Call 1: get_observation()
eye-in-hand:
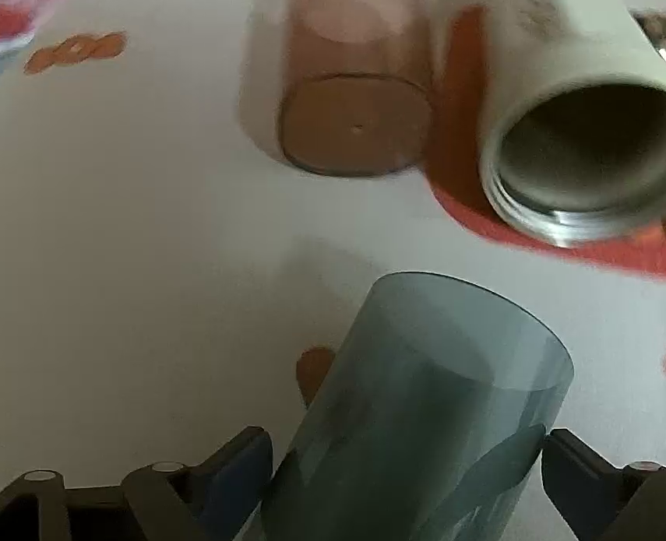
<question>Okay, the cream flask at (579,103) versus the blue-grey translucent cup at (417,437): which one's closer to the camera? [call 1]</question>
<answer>the blue-grey translucent cup</answer>
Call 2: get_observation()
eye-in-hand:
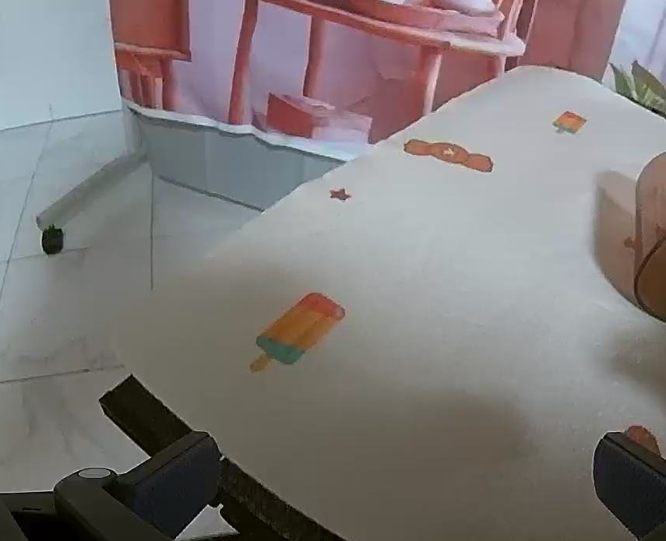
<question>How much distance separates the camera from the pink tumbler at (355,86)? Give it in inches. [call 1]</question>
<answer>about 8.1 in</answer>
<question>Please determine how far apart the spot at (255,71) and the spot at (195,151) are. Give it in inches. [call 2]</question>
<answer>about 9.9 in</answer>
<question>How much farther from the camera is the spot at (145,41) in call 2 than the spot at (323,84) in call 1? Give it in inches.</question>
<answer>30.9 in</answer>
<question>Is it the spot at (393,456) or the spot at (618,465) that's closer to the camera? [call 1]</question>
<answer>the spot at (393,456)</answer>
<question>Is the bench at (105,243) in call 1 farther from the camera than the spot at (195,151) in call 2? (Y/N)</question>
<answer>N</answer>
